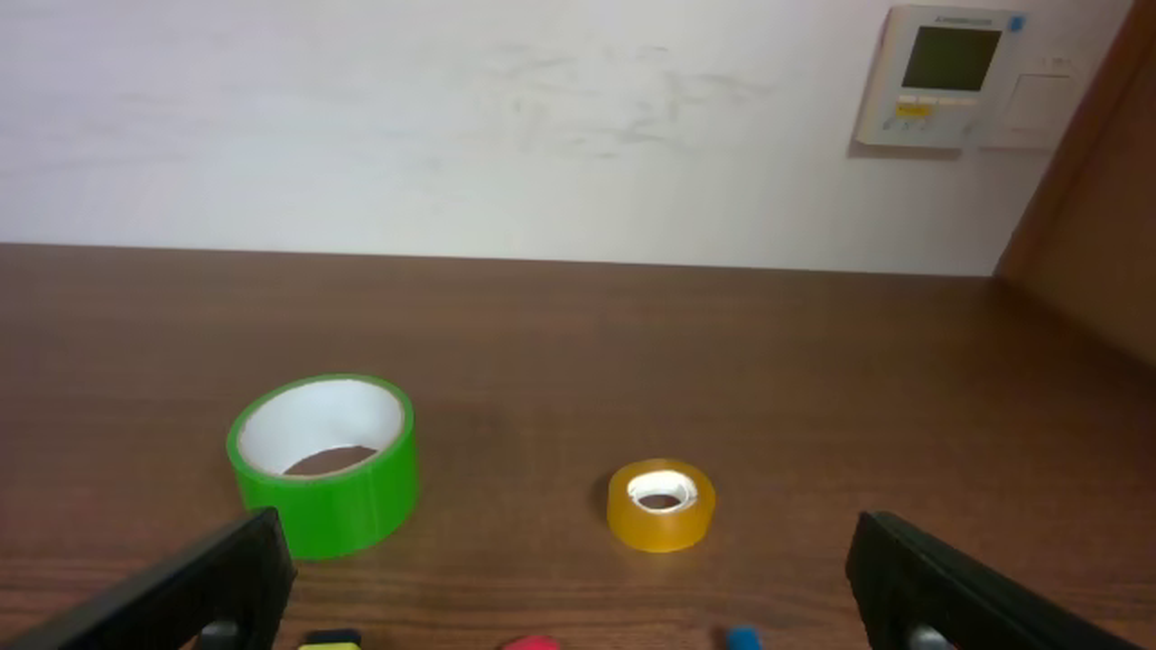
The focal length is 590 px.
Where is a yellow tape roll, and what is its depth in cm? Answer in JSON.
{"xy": [660, 506], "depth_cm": 32.2}
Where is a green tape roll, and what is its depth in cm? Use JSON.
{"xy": [331, 412], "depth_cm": 33.8}
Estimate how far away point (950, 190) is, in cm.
61.7
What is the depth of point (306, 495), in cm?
26.5
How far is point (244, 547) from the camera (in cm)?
8.2
